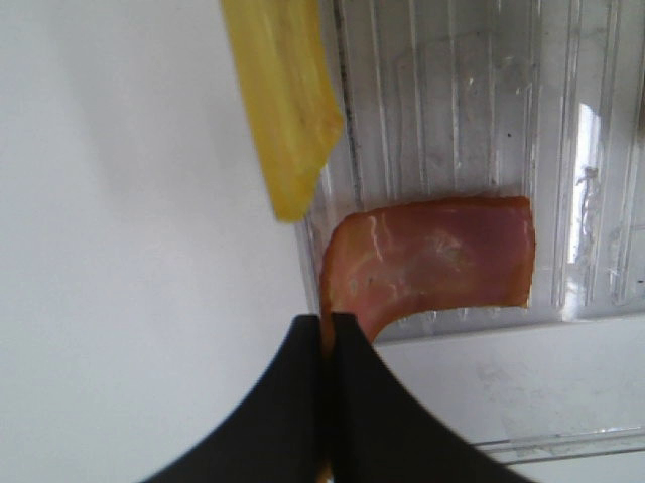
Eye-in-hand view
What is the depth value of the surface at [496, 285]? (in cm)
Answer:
about 17 centimeters
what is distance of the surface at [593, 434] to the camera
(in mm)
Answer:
about 208 millimeters
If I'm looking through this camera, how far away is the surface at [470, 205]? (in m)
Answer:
about 0.16 meters
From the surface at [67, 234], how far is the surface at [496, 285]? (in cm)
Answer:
about 15 centimeters
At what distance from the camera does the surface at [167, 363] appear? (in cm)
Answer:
about 19 centimeters
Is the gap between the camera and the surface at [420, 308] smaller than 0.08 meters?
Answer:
no
